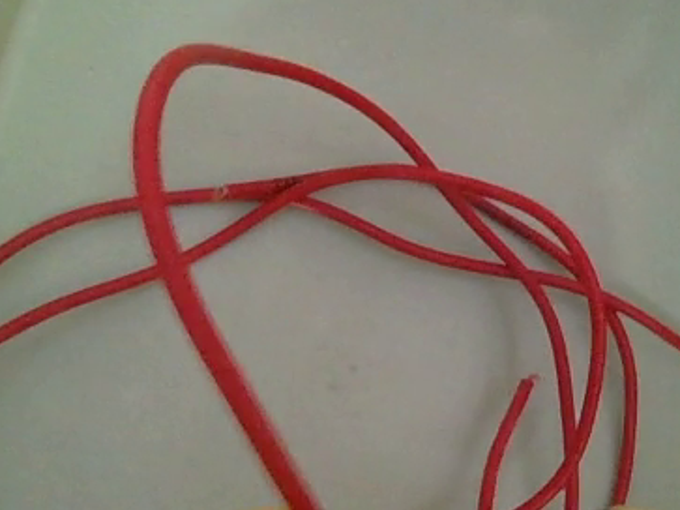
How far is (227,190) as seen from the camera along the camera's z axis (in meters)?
0.178

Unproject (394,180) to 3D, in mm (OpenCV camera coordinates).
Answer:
(14, -19, 187)

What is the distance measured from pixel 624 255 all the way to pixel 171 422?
121 millimetres

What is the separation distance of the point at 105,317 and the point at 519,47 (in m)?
0.127

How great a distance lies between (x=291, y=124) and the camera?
18.8cm

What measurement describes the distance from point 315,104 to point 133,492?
10.1 cm

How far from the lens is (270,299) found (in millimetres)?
178

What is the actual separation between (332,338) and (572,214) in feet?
0.234

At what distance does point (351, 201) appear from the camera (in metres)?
0.185

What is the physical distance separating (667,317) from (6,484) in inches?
6.37

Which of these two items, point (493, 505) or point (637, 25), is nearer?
point (493, 505)

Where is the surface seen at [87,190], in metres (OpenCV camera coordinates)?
(-0.058, -0.015, 0.179)

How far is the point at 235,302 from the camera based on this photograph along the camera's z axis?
6.96 inches

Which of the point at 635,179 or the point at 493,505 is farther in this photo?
the point at 635,179

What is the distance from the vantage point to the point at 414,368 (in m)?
0.178

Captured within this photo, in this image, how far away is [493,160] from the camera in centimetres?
19.1

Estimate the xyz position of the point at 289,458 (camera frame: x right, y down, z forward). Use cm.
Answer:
(-1.1, 4.6, 16.9)

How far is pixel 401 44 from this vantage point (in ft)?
0.641

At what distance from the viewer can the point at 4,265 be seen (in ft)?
0.567

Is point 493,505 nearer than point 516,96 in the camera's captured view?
Yes

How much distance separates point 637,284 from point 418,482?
0.255 feet
